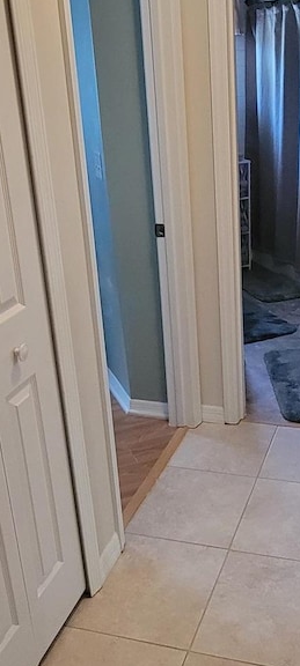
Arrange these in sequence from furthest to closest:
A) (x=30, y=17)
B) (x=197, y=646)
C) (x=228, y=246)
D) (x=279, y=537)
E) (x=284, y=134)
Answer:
(x=284, y=134)
(x=228, y=246)
(x=279, y=537)
(x=197, y=646)
(x=30, y=17)

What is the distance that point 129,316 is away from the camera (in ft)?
10.1

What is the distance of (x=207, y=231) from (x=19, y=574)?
1.51m

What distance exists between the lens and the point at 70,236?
5.97 ft

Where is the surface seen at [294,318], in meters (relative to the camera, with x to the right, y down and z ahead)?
(0.91, -0.09, 4.18)

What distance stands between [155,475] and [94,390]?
2.52 feet

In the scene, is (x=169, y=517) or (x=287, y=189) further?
(x=287, y=189)

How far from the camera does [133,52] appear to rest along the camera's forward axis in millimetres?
2610

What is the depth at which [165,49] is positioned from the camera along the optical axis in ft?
7.97

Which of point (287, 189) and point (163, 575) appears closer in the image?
point (163, 575)

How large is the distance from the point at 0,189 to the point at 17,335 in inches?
13.2

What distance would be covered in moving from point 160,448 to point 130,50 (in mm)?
1587

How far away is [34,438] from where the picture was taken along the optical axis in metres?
1.74

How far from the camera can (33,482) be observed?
1.74m

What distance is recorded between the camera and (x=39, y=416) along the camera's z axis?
176 cm

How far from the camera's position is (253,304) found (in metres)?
4.39

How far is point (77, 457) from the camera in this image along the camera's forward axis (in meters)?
1.92

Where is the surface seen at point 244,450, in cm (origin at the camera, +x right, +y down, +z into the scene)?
(39, 48, 275)

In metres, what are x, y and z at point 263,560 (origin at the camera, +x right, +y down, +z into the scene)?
(0.37, 0.73, 2.14)

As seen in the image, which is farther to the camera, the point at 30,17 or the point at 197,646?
the point at 197,646

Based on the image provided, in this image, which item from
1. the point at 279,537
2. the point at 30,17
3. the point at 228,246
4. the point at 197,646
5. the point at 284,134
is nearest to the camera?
the point at 30,17

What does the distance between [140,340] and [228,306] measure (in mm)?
486

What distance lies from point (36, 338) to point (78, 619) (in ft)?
2.89
